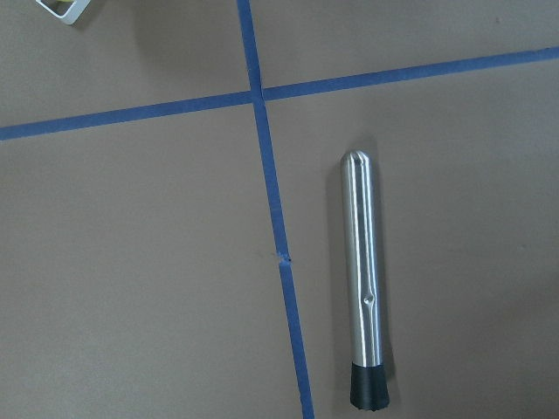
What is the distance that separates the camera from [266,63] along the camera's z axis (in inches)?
12.84

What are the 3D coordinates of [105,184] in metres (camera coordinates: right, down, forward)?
(-0.140, -0.022, 0.327)

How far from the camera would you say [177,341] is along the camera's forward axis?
0.340 meters

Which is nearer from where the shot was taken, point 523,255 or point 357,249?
point 357,249

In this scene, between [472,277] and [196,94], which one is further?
[472,277]

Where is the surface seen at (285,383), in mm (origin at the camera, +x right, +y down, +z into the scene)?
(5, 147, 348)

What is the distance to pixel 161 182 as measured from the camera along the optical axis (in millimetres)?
329

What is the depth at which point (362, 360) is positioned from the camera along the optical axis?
0.332m

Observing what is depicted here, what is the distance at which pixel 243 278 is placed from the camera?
0.339 meters

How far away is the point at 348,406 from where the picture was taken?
1.158 ft

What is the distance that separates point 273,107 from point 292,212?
8.7 centimetres

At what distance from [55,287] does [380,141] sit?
0.292 m

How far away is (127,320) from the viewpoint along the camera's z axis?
1.103 feet

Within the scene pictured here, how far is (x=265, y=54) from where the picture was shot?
1.068 feet

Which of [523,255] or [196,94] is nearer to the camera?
[196,94]

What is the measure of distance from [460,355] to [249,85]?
293mm

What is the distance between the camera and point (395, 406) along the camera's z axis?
0.356 meters

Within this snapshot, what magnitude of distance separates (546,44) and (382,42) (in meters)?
0.140

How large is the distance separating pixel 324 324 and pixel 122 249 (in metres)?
0.179

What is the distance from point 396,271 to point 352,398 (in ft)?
0.365

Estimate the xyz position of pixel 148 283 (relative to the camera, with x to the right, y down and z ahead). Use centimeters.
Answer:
(-10.9, 5.9, 33.5)
